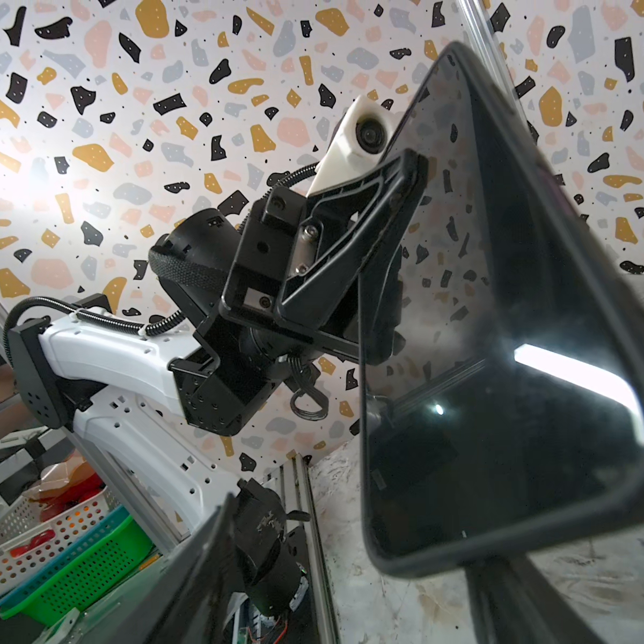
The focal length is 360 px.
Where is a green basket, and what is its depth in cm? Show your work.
Pixel: (118, 548)
Opposite edges: (65, 566), (94, 601)
Size in pixels = √((94 - 65)² + (601 - 566)²) = 45 px
Real size ≈ 8.6 cm
Distance = focal length × real size / size in pixels = 360 × 8.6 / 45 = 68.8 cm
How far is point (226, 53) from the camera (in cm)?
67.6
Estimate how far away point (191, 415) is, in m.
0.300
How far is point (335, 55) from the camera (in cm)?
71.0
